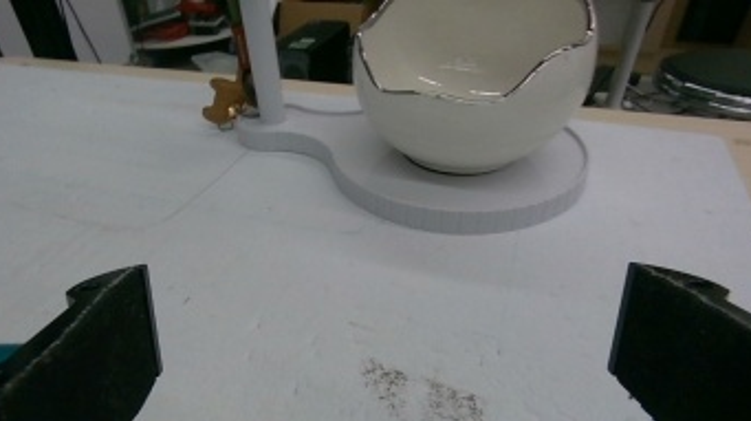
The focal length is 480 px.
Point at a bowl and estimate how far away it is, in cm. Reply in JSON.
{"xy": [474, 69], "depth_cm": 32.0}
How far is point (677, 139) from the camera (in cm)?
34.2
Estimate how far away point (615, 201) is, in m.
0.286
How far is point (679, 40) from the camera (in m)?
2.008
